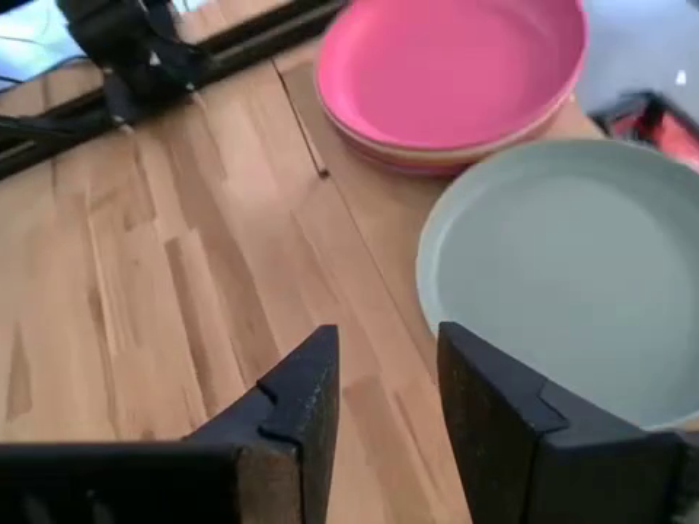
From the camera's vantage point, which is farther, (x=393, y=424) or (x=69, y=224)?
(x=69, y=224)

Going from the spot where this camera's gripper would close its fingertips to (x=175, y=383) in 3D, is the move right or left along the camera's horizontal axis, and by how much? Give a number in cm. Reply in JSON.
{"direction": "left", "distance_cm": 18.9}

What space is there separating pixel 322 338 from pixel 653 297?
0.25 m

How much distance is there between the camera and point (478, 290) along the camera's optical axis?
300 mm

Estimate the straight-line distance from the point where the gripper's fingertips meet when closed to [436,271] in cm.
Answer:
19.9

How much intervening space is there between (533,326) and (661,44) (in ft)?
5.24

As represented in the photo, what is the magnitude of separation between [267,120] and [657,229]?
18.69 inches

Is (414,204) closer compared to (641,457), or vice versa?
(641,457)

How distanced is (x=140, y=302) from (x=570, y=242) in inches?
17.59

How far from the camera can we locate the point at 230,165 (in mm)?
598

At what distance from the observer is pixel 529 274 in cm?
29.9

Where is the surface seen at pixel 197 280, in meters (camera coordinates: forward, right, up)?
(0.534, -0.172, -0.021)

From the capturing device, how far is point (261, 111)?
630 millimetres

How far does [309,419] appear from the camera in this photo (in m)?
0.06

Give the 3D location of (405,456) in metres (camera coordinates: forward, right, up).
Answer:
(0.418, 0.050, -0.172)

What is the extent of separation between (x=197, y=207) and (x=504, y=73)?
0.39m

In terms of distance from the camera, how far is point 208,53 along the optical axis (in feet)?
2.22

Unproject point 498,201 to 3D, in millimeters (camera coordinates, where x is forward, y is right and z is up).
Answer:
(318, 100, 41)

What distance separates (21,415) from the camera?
498 mm

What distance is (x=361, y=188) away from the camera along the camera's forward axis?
37.0 cm

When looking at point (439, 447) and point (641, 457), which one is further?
point (439, 447)

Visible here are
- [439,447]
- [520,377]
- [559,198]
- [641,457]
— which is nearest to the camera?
[641,457]

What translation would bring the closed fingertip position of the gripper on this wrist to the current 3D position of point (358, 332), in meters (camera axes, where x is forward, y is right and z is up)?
(0.365, 0.000, -0.052)

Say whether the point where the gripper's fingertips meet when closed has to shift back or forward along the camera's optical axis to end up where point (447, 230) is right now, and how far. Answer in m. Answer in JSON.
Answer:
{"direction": "forward", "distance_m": 0.204}

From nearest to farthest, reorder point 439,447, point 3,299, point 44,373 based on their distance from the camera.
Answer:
point 439,447 → point 44,373 → point 3,299

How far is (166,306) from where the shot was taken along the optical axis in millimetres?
525

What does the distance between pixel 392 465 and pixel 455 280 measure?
20.4 cm
